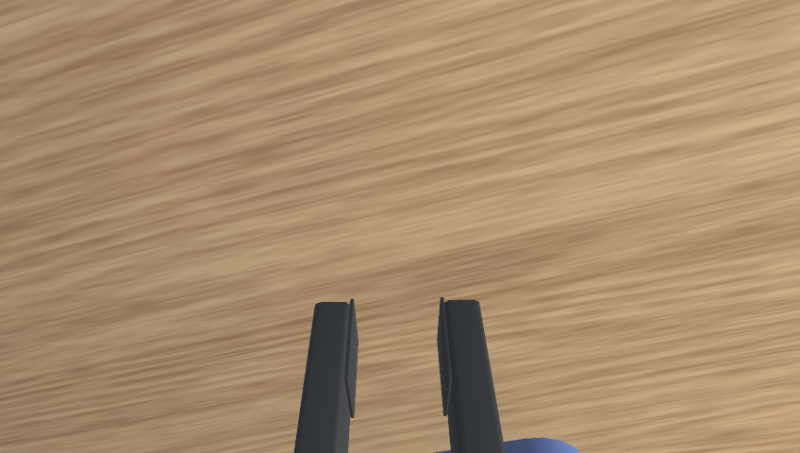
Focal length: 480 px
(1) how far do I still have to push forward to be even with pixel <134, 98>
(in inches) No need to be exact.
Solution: 2in
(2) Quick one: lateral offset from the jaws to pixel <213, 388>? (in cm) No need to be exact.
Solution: 7cm left
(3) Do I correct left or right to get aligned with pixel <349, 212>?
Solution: left
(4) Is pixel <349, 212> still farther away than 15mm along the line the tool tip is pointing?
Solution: yes
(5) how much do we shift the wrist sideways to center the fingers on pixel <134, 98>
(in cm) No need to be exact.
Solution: 7cm left
